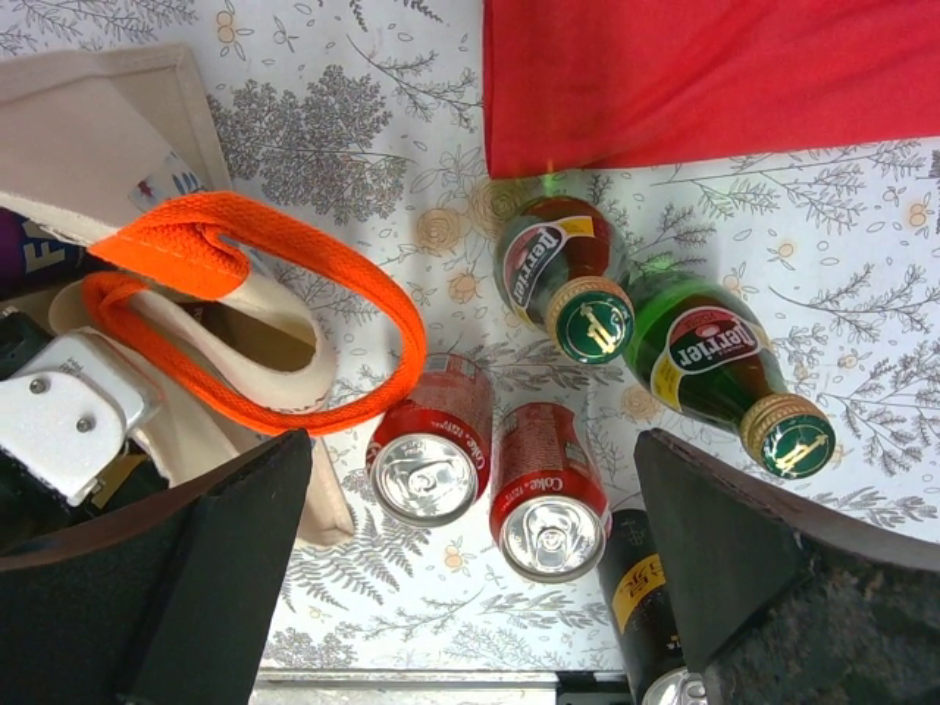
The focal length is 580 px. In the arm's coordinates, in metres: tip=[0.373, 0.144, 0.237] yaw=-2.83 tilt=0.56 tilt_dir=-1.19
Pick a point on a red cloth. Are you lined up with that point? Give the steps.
Red cloth: at (592, 81)
Spot straight below the gripper: (491, 277)
Gap right in the picture ≈ 0.055 m
Gap up in the picture ≈ 0.113 m
Picture right, in the arm's axes = (cos(yaw), sin(yaw)) = (cos(-2.83), sin(-2.83)) = (-0.952, -0.307)
Picture up, in the arm's axes = (-sin(yaw), cos(yaw)) = (0.307, -0.952)
Move = gap right × picture right + gap up × picture up = 0.055 × (-0.952, -0.307) + 0.113 × (0.307, -0.952) = (-0.018, -0.124) m
New position = tip + move = (0.373, 0.144) + (-0.018, -0.124) = (0.355, 0.020) m
Distance to move = √((-0.018)² + (-0.124)²) = 0.125 m
Lined up (within 0.02 m)? 0.125 ≥ 0.02, so no
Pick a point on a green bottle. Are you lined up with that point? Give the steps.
Green bottle: at (699, 351)
Spot straight below the gripper: (491, 277)
Gap right in the picture ≈ 0.092 m
Gap up in the picture ≈ -0.010 m
Picture right, in the arm's axes = (cos(yaw), sin(yaw)) = (cos(-2.83), sin(-2.83)) = (-0.952, -0.307)
Picture up, in the arm's axes = (-sin(yaw), cos(yaw)) = (0.307, -0.952)
Move = gap right × picture right + gap up × picture up = 0.092 × (-0.952, -0.307) + (-0.010) × (0.307, -0.952) = (-0.091, -0.019) m
New position = tip + move = (0.373, 0.144) + (-0.091, -0.019) = (0.282, 0.125) m
Distance to move = √((-0.091)² + (-0.019)²) = 0.093 m
Lined up (within 0.02 m)? 0.093 ≥ 0.02, so no
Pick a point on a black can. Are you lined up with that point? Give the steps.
Black can: at (632, 569)
Spot straight below the gripper: (491, 277)
Gap right in the picture ≈ 0.088 m
Gap up in the picture ≈ -0.167 m
Picture right, in the arm's axes = (cos(yaw), sin(yaw)) = (cos(-2.83), sin(-2.83)) = (-0.952, -0.307)
Picture up, in the arm's axes = (-sin(yaw), cos(yaw)) = (0.307, -0.952)
Move = gap right × picture right + gap up × picture up = 0.088 × (-0.952, -0.307) + (-0.167) × (0.307, -0.952) = (-0.135, 0.132) m
New position = tip + move = (0.373, 0.144) + (-0.135, 0.132) = (0.238, 0.276) m
Distance to move = √((-0.135)² + 0.132²) = 0.189 m
Lined up (within 0.02 m)? 0.189 ≥ 0.02, so no
